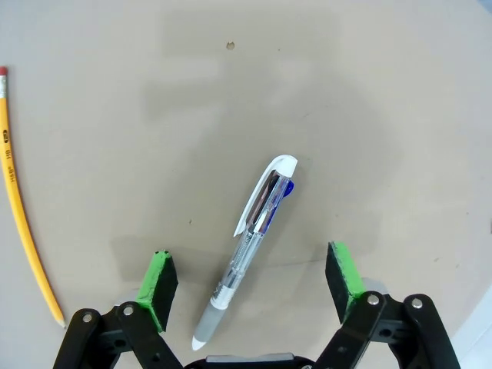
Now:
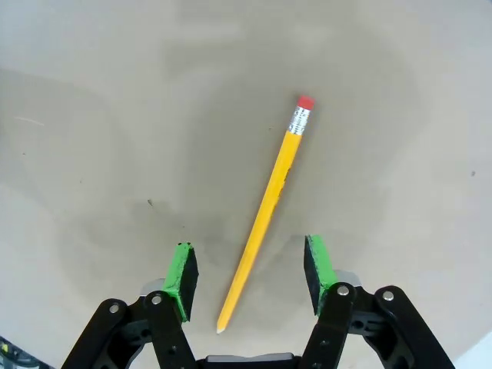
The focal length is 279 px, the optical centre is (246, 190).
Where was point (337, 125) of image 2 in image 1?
[26, 76]
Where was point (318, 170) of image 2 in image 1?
[28, 123]
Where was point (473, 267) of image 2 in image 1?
[366, 200]
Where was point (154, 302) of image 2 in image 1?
on the gripper
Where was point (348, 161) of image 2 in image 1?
[45, 102]
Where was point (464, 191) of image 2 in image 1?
[229, 76]
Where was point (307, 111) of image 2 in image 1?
[2, 78]
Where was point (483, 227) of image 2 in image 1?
[329, 124]
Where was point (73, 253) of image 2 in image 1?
out of view
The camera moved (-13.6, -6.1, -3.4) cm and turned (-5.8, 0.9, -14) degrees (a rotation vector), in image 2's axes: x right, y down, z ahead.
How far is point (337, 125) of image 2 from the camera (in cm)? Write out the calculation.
Same point in image 1: (26, 76)
Lens distortion: too large to triangulate
Estimated depth ≈ 12.4 cm
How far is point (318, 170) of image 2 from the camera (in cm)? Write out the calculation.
Same point in image 1: (28, 123)
Lens distortion: too large to triangulate
Estimated depth ≈ 13.5 cm
